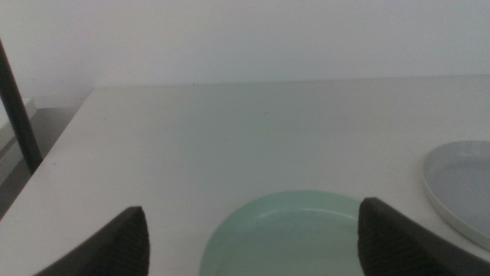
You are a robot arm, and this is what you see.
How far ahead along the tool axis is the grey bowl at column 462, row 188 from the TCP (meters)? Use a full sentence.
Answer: Depth-wise, along the approach, the grey bowl at column 462, row 188 lies in front of the fingers by 0.223 m.
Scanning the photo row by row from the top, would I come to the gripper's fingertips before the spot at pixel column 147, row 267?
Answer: Yes.
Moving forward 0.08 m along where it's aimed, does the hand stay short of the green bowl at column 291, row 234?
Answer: Yes.
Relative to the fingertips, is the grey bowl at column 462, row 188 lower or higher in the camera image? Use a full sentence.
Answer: The grey bowl at column 462, row 188 is higher in the camera image.
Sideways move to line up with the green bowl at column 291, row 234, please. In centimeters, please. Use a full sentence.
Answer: The lateral offset of the green bowl at column 291, row 234 from the gripper fingertips is 3.8 cm right.
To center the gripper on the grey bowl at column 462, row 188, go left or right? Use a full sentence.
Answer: The lateral correction needed for the grey bowl at column 462, row 188 is to the right.
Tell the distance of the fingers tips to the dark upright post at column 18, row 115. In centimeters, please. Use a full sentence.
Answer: The dark upright post at column 18, row 115 is located 40.6 cm from the end effector's fingertips.
